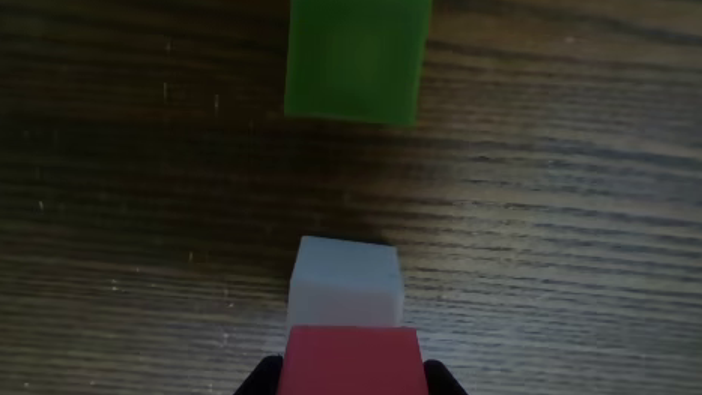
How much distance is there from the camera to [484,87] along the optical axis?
122 millimetres

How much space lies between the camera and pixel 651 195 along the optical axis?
130 mm

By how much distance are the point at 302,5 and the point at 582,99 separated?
0.075 m

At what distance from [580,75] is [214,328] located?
0.120 meters

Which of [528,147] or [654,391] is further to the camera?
[654,391]

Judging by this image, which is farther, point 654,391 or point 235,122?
point 654,391

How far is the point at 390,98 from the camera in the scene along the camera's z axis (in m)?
0.095

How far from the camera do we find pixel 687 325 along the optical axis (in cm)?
14.1

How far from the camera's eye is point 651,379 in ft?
0.480

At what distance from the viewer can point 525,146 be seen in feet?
0.413

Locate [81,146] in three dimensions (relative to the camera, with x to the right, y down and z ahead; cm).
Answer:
(-7.0, -1.3, 12.5)

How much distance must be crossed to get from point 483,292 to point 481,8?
7.5cm

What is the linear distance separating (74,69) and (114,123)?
16 mm

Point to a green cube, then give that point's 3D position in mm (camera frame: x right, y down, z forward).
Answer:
(357, 48), at (1, -28, 92)

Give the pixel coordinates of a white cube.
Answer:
(344, 284)

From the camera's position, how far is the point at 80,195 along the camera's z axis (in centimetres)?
12.9

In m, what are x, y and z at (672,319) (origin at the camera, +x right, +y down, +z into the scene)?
(0.093, 0.035, 0.141)

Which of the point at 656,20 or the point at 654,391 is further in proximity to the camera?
the point at 654,391

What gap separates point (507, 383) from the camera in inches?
5.78
